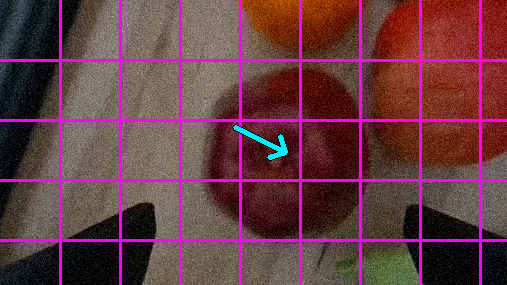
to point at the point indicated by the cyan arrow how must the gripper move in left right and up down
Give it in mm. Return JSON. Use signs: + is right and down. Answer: {"right_mm": -1, "down_mm": -20}
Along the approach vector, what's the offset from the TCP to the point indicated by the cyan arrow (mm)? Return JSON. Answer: {"result_mm": 9}
